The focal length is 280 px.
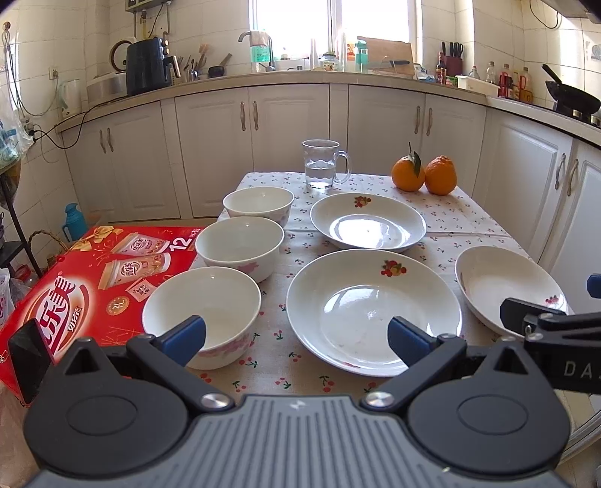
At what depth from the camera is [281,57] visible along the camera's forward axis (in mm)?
1461

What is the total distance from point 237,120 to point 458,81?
120.5 cm

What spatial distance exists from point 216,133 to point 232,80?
28.3 centimetres

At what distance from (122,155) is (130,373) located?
5.337ft

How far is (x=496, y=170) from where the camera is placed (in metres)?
1.103

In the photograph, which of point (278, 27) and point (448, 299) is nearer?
point (448, 299)

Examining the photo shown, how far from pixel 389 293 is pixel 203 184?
51.34 inches

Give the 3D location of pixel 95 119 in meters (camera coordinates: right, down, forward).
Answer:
(-1.133, -0.748, 1.133)

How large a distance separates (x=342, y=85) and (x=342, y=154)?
2.585 ft

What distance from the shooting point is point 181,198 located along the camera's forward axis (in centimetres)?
144.5

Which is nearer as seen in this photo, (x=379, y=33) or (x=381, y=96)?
(x=381, y=96)

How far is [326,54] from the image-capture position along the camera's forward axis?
1.347m

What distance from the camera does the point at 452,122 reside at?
1.151 m

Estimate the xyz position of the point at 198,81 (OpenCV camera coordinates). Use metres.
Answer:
(-0.457, -0.790, 1.064)

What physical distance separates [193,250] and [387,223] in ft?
1.087

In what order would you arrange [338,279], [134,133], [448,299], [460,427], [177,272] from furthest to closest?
[134,133]
[177,272]
[338,279]
[448,299]
[460,427]

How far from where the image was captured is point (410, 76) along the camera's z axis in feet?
4.474

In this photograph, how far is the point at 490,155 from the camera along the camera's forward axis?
3.742ft

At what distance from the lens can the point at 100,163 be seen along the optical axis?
130.1cm

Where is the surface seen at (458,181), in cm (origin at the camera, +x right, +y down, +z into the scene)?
(89.0, -39.0, 133.2)

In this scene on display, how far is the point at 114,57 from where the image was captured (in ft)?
4.037

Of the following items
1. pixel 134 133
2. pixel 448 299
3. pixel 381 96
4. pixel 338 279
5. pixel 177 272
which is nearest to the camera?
pixel 448 299

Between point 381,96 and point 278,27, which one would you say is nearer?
point 381,96
